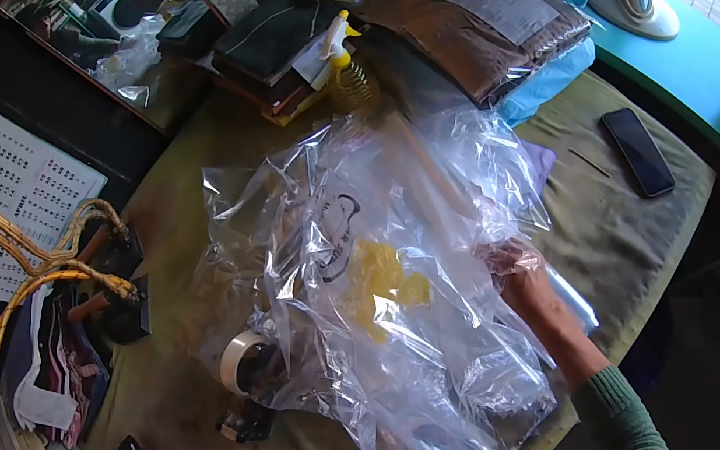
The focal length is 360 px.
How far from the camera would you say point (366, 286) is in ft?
1.326

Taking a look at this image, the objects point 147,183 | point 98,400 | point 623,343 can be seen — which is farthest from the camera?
point 147,183

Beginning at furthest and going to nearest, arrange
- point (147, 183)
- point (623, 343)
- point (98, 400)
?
point (147, 183) > point (98, 400) > point (623, 343)

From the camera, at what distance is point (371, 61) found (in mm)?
613

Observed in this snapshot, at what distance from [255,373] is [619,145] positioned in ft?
2.171

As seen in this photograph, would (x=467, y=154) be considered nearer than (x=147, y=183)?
Yes

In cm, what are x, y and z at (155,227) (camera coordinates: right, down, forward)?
(-45.5, -1.3, 71.0)

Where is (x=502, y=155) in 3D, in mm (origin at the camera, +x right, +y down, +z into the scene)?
(212, -112, 512)

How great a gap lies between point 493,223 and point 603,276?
20.2cm

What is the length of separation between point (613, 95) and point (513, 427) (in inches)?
22.98

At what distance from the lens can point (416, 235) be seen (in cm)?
46.4

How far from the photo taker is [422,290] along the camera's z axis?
0.405 m

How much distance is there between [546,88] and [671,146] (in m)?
0.259

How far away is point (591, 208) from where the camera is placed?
1.553 feet

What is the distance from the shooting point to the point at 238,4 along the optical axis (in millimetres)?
720

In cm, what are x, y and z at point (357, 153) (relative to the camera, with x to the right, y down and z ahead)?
(-0.5, -11.1, 54.9)

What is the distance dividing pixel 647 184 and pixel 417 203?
38.8cm

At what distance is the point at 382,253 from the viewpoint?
42.2 cm

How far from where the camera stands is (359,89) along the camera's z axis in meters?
0.575

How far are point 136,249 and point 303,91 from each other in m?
0.493

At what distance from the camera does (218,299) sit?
583 millimetres

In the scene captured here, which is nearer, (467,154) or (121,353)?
(467,154)
